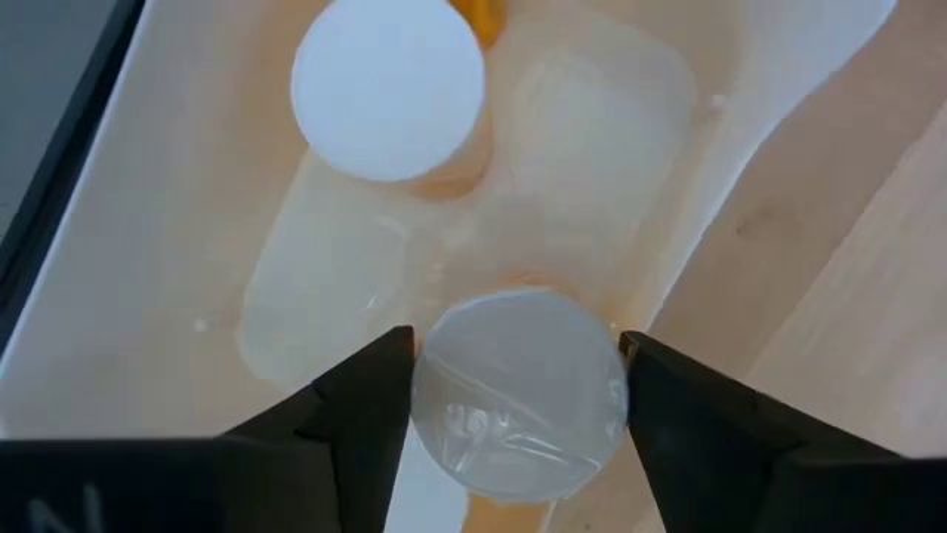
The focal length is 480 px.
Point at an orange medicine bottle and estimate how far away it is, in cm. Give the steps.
Pixel: (517, 390)
Opposite edges: (519, 292), (519, 502)
Span in pixels = 502 - 292 = 210 px
Real span ≈ 4.3 cm
Distance from the camera = focal length × real span / span in pixels = 480 × 4.3 / 210 = 9.8 cm
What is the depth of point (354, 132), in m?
0.107
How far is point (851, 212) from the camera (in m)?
0.164
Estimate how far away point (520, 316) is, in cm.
9.7
